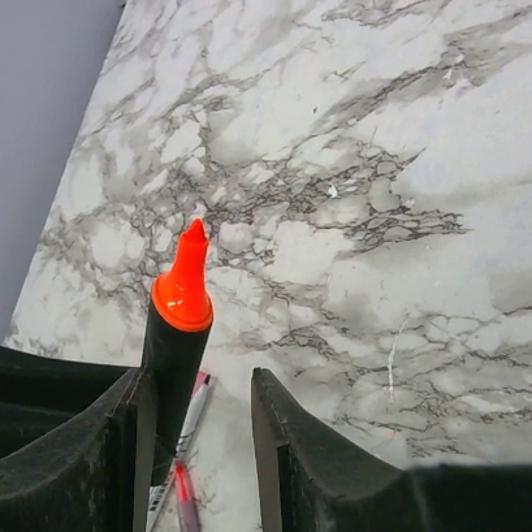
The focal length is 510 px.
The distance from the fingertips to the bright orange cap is 2.8 cm.
